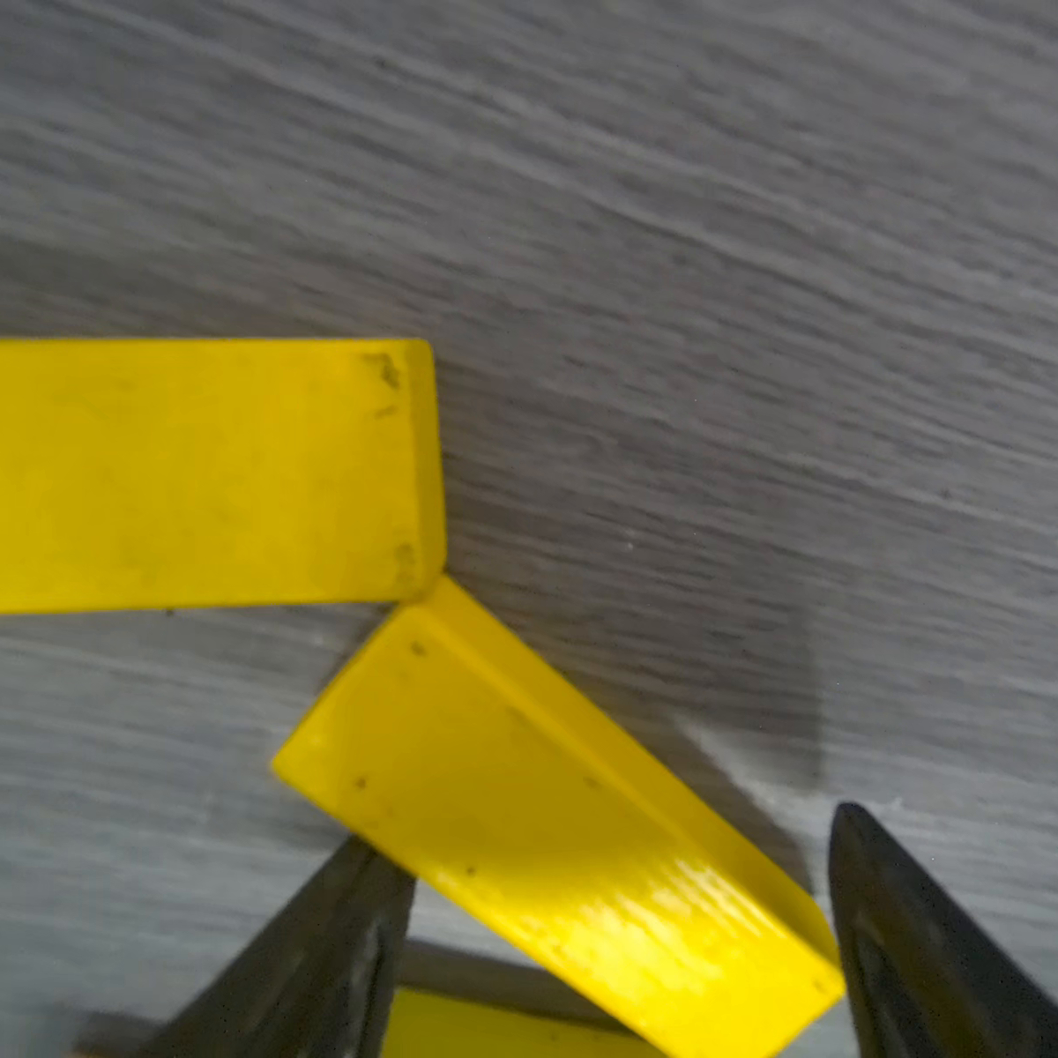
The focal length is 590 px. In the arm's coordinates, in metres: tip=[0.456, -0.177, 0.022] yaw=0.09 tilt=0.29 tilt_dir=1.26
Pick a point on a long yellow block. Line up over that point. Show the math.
Long yellow block: at (428, 1019)
Spot straight below the gripper: (604, 843)
Error right in the picture ≈ -0.030 m
Error up in the picture ≈ -0.031 m
Picture right, in the arm's axes = (cos(yaw), sin(yaw)) = (cos(0.09), sin(0.09)) = (0.996, 0.090)
Picture up, in the arm's axes = (-sin(yaw), cos(yaw)) = (-0.090, 0.996)
Move = error right * picture right + error up * picture up = -0.030 * (0.996, 0.090) + (-0.031) * (-0.090, 0.996) = (-0.027, -0.034) m
Target = tip + move = (0.456, -0.177) + (-0.027, -0.034) = (0.429, -0.211) m
Distance to move = sqrt((-0.027)^2 + (-0.034)^2) = 0.043 m
Lined up already (within 0.02 m)? 0.043 >= 0.02, so no
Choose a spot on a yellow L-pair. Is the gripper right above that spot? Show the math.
Yellow L-pair: at (11, 475)
Spot straight below the gripper: (604, 843)
Error right in the picture ≈ -0.066 m
Error up in the picture ≈ 0.059 m
Picture right, in the arm's axes = (cos(yaw), sin(yaw)) = (cos(0.09), sin(0.09)) = (0.996, 0.090)
Picture up, in the arm's axes = (-sin(yaw), cos(yaw)) = (-0.090, 0.996)
Move = error right * picture right + error up * picture up = -0.066 * (0.996, 0.090) + 0.059 * (-0.090, 0.996) = (-0.071, 0.053) m
Target = tip + move = (0.456, -0.177) + (-0.071, 0.053) = (0.385, -0.124) m
Distance to move = sqrt((-0.071)^2 + 0.053^2) = 0.089 m
Lined up (within 0.02 m)? 0.089 >= 0.02, so no
